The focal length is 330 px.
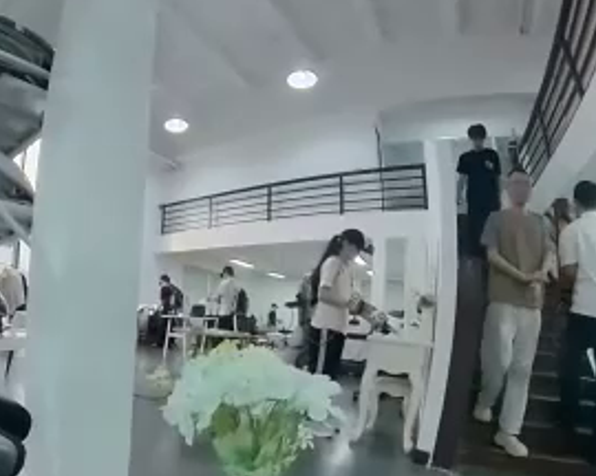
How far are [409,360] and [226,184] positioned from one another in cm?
613.3

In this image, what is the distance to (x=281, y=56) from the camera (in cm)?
669.6

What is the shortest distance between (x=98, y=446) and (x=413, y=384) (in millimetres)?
2171

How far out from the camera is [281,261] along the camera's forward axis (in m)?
7.17

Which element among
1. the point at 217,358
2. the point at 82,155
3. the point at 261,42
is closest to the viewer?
the point at 217,358

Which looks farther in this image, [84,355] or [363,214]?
[363,214]

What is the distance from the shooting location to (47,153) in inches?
30.36

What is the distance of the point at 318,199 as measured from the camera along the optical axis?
23.524ft

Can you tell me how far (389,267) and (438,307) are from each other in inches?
167.20

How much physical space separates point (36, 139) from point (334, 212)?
610.2 centimetres

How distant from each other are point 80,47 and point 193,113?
7.18 metres

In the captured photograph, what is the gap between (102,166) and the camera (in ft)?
2.67

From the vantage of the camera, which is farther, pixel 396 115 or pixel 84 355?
pixel 396 115

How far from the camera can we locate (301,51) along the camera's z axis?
6.65 meters

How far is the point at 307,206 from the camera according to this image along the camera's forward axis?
23.470ft

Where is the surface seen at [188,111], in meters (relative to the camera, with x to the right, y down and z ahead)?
(-2.228, -2.937, 7.384)

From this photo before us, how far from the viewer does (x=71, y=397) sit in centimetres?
62.9

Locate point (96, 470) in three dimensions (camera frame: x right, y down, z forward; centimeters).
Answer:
(-50.8, 64.2, 65.2)

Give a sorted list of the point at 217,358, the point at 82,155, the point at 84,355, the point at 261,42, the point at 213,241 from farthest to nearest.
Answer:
the point at 213,241
the point at 261,42
the point at 82,155
the point at 84,355
the point at 217,358

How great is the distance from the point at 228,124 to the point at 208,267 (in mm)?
3368

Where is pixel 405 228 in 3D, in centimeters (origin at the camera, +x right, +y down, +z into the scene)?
(189.5, -20.5, 648.2)

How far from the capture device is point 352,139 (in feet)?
24.33

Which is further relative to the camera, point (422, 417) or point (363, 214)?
point (363, 214)
